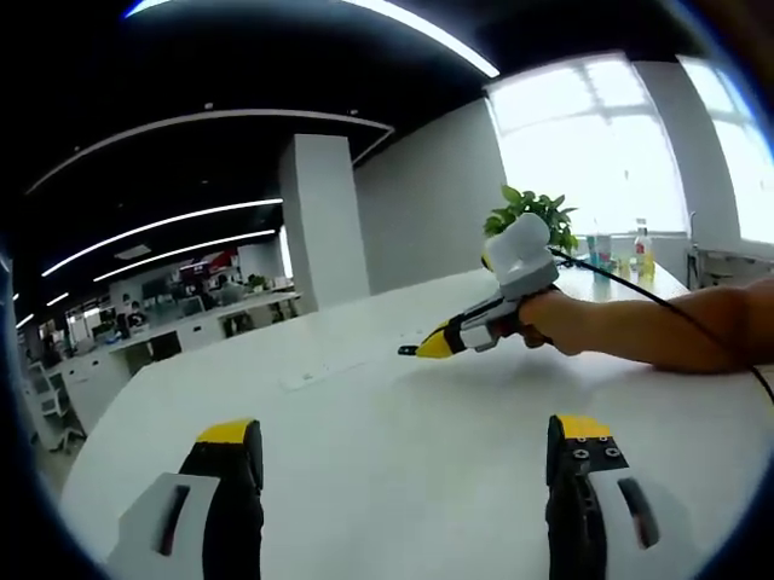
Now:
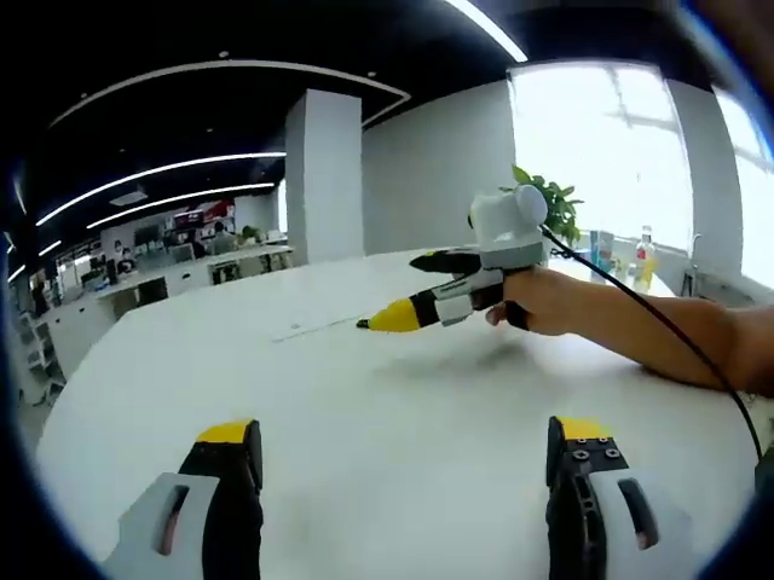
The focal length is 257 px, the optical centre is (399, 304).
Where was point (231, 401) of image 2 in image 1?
hidden
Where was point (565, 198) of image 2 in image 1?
[557, 209]
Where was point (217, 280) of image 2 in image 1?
[229, 332]
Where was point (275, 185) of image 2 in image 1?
[275, 232]
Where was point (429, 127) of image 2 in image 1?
[418, 157]
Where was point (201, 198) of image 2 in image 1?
[204, 250]
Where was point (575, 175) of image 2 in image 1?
[564, 182]
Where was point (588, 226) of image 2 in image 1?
[583, 231]
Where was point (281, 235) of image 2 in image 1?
[287, 281]
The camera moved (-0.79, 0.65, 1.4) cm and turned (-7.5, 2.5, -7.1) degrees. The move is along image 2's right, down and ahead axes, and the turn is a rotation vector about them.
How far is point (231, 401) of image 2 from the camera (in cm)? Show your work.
In image 1: hidden, so can't triangulate
Estimated depth: about 19.1 cm
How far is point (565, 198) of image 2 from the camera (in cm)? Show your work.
In image 1: (557, 209)
Lens distortion: too large to triangulate
Estimated depth: about 72.7 cm
